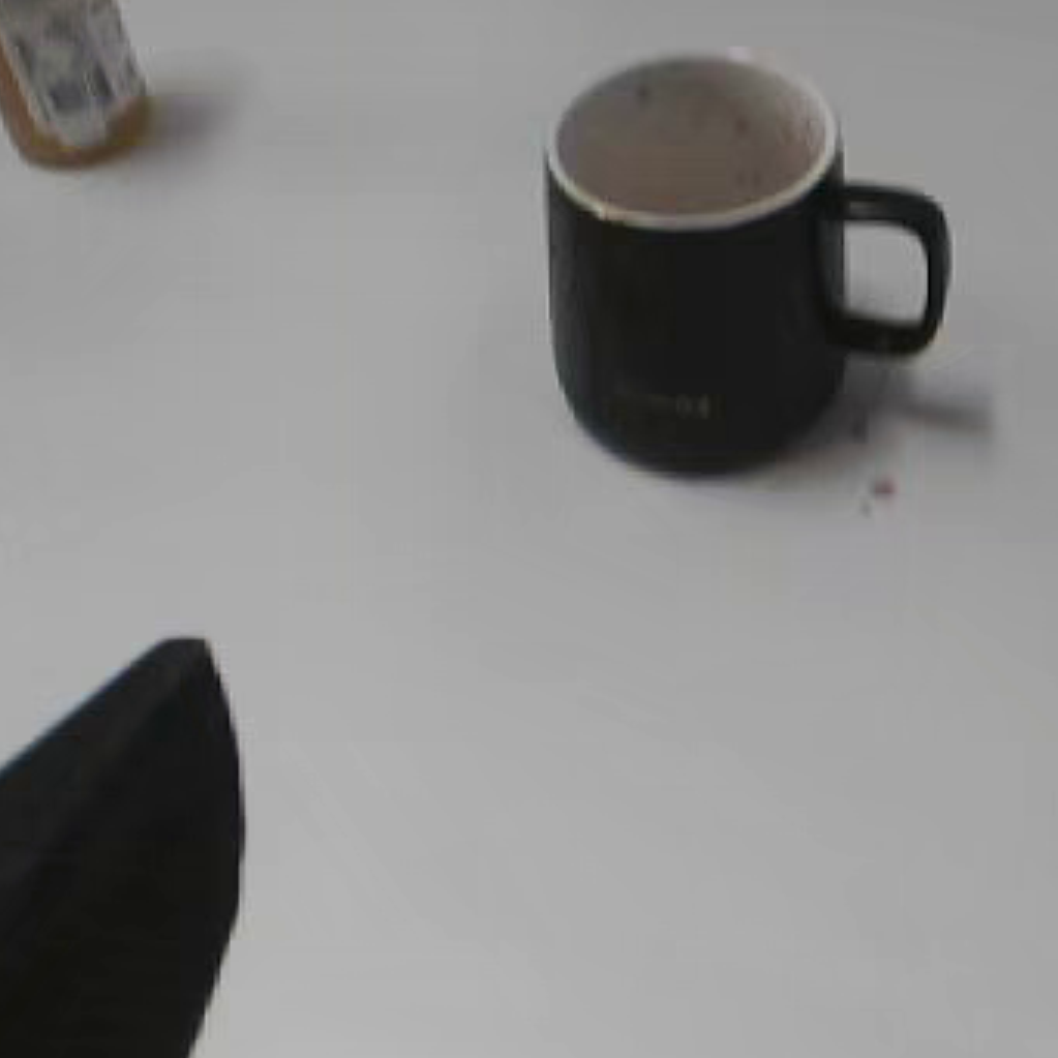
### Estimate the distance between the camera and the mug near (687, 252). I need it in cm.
38.9

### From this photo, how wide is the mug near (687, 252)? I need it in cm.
10.8

